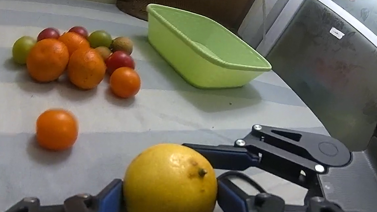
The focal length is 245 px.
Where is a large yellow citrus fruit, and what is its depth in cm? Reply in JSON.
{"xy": [170, 187], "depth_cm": 12.2}
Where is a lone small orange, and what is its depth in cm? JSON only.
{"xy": [56, 129], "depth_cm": 15.2}
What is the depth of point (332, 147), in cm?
15.7
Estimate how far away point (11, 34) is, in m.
0.233
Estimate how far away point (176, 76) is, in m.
0.316
